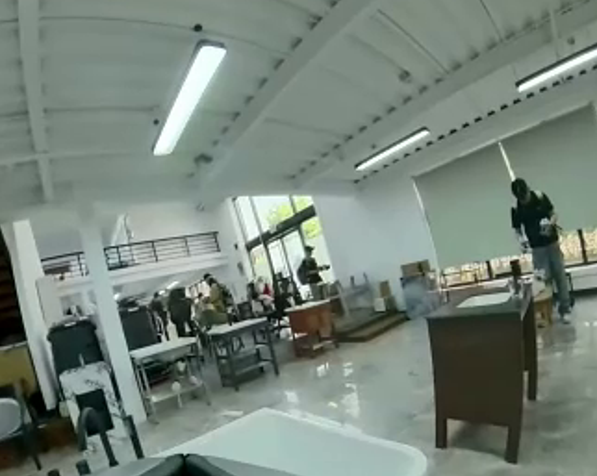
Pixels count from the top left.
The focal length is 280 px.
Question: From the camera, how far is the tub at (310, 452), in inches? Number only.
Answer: 32.3

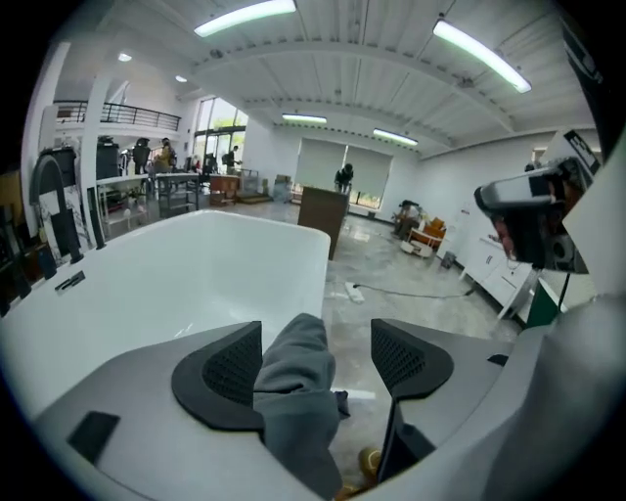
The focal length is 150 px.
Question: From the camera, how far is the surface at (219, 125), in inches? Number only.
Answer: 141.4

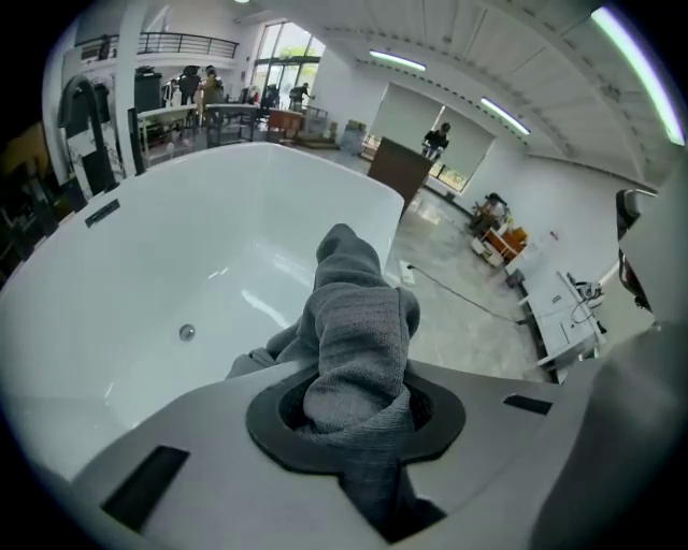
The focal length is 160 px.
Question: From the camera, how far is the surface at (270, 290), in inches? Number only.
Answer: 26.3

